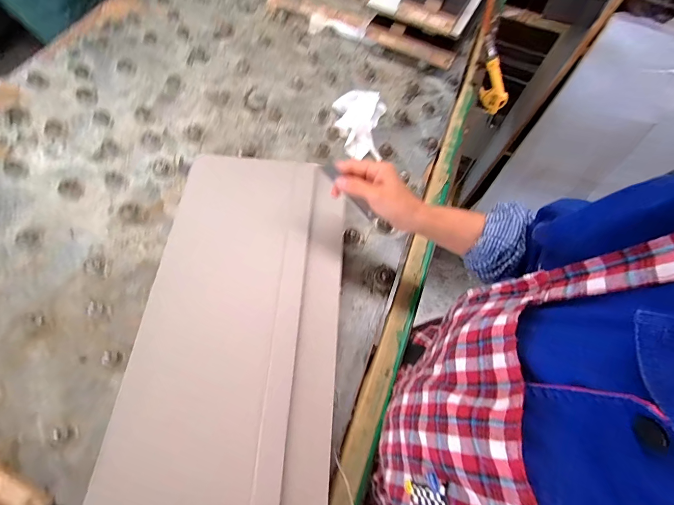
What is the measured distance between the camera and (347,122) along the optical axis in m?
0.634

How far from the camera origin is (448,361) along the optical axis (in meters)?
0.266

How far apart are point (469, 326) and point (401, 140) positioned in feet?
1.530

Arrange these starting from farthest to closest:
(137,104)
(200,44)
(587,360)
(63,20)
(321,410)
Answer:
(63,20) > (200,44) > (137,104) > (321,410) > (587,360)

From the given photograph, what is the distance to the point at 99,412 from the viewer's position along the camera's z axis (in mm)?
420

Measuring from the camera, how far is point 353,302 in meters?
0.496

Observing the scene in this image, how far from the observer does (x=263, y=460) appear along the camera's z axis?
1.260 ft

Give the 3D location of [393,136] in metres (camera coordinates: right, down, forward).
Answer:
(0.112, -0.232, 0.635)

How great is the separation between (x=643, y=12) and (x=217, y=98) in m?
1.047

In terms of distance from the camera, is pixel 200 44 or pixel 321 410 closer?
pixel 321 410

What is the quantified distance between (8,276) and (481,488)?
2.156ft

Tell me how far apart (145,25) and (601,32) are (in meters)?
1.095

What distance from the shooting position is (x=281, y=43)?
744 millimetres

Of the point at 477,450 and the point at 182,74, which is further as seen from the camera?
the point at 182,74

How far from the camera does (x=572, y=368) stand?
0.197 metres

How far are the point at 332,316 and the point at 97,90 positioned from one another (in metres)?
0.658

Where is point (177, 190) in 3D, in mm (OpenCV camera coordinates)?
(-281, -109, 561)

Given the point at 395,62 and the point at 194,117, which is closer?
the point at 194,117

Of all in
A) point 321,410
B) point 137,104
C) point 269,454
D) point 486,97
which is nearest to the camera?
point 269,454

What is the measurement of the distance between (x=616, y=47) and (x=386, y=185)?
86.1 centimetres

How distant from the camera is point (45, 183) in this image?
1.789 feet

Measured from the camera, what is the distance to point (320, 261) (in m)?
0.480

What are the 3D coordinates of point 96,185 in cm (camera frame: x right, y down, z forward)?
(-41.9, -11.8, 55.5)
